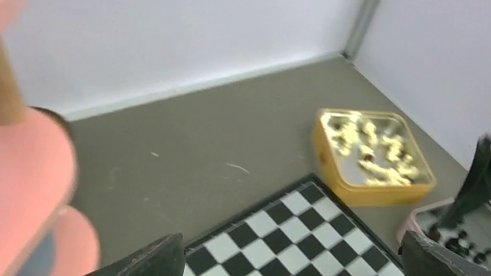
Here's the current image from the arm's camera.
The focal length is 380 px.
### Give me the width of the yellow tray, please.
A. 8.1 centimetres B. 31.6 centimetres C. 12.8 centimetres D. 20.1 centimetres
D.

